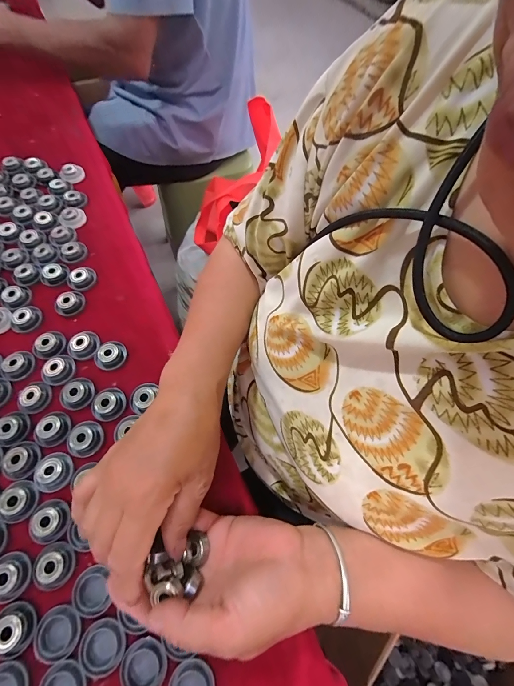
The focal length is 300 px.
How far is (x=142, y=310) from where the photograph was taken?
37.2cm

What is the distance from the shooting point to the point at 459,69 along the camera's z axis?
0.488 ft

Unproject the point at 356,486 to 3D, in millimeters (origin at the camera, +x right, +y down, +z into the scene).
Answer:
(74, 108, 225)

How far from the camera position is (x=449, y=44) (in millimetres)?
148

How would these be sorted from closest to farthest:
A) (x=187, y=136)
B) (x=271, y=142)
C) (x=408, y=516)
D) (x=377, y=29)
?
1. (x=377, y=29)
2. (x=408, y=516)
3. (x=271, y=142)
4. (x=187, y=136)

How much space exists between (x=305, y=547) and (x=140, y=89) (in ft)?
3.162

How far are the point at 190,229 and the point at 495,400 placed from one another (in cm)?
79.3

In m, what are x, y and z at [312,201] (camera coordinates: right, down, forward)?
(0.040, -0.103, 0.219)

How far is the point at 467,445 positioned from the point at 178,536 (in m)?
0.197

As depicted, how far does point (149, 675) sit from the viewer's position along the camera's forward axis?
8.69 inches

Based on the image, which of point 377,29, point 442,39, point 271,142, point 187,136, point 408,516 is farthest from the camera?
point 187,136

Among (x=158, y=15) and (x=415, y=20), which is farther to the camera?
(x=158, y=15)

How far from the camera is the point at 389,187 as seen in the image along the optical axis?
0.563 feet

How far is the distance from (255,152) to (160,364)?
881mm

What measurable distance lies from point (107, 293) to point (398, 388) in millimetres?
340

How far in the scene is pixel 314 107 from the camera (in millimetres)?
211

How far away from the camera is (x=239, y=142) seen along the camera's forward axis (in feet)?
2.906

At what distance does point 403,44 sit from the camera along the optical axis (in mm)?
159

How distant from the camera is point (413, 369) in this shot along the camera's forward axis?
0.185m

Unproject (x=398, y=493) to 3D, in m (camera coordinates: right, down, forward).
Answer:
(0.096, 0.102, 0.204)

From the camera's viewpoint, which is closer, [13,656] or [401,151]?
[401,151]

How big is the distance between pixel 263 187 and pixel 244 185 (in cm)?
32.8
